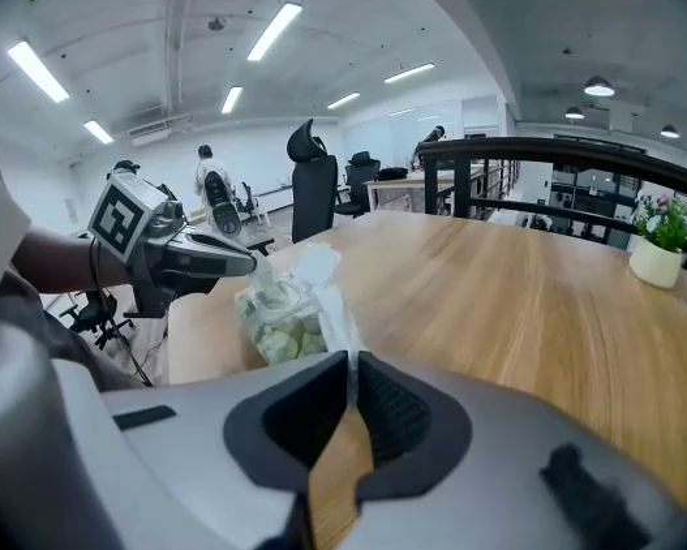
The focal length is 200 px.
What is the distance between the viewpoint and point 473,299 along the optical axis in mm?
266

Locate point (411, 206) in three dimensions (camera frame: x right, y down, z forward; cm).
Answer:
(101.6, -102.0, 273.8)

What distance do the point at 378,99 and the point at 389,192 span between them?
4279mm

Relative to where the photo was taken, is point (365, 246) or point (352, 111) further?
point (352, 111)

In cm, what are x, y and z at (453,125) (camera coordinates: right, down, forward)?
(260.8, -353.4, 353.7)

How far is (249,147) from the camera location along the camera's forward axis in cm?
461.0

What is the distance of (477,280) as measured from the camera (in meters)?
0.300

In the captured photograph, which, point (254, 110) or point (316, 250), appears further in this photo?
point (254, 110)

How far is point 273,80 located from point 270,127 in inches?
55.99

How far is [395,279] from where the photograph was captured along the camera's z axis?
0.352 metres

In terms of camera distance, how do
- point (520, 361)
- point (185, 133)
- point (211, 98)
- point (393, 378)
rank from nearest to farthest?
point (393, 378), point (520, 361), point (211, 98), point (185, 133)

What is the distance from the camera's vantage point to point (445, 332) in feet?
0.757

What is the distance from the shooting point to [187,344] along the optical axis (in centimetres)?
28.0

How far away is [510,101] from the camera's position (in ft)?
7.724

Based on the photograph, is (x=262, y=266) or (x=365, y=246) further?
(x=365, y=246)

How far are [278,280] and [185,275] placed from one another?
113 millimetres

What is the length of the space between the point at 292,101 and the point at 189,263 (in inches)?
274.83

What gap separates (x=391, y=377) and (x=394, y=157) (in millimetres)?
6037

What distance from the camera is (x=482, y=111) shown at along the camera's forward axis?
117.27 inches

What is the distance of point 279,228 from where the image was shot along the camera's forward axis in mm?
4132

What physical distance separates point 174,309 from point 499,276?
67.7 cm

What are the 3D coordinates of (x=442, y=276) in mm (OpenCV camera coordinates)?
(177, 6, 330)

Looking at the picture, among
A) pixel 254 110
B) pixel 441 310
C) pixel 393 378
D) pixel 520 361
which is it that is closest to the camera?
pixel 393 378
